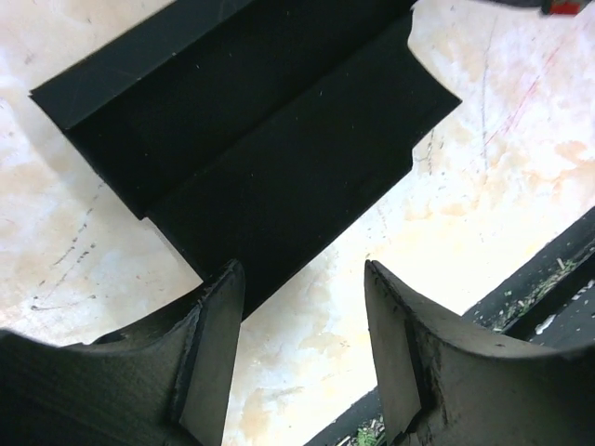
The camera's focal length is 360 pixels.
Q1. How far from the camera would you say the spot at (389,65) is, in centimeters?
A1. About 19.1 centimeters

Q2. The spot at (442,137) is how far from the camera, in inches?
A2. About 8.0 inches

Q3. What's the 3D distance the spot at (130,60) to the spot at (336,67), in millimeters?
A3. About 97 millimeters

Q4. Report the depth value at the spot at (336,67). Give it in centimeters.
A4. About 17.9 centimeters

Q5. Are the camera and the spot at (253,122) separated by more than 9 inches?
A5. No

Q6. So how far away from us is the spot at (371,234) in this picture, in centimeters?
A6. About 19.1 centimeters

